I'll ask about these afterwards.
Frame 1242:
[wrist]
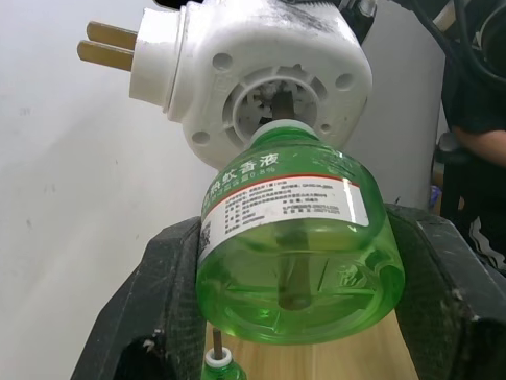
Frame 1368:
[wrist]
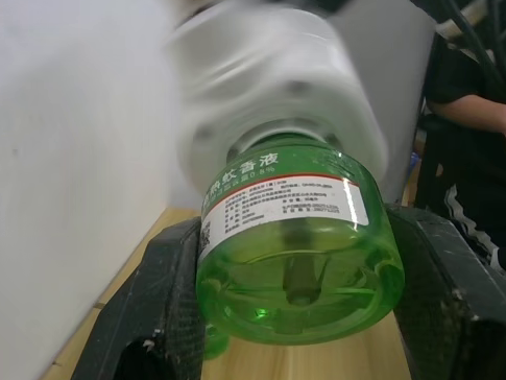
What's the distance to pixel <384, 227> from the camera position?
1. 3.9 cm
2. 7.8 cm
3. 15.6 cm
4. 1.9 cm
2.
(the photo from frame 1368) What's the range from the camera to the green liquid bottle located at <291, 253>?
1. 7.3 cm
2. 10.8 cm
1.
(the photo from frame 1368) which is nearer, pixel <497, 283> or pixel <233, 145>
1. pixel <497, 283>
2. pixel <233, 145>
1.
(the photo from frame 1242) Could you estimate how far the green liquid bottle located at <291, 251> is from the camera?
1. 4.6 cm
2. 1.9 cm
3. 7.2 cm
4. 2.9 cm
3.
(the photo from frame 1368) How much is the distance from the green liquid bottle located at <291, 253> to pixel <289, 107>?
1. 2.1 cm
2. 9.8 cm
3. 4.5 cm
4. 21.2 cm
3.
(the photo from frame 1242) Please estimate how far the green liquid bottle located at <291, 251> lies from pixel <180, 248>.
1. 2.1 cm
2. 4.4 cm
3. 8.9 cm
1.
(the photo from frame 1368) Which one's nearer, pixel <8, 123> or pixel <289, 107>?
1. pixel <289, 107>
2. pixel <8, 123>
1.
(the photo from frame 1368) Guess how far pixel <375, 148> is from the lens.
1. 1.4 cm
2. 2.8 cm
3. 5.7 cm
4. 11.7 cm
4.
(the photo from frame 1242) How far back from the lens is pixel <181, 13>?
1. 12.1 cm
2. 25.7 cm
1.
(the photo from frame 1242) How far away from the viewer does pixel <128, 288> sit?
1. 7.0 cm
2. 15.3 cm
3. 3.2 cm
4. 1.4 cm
1.
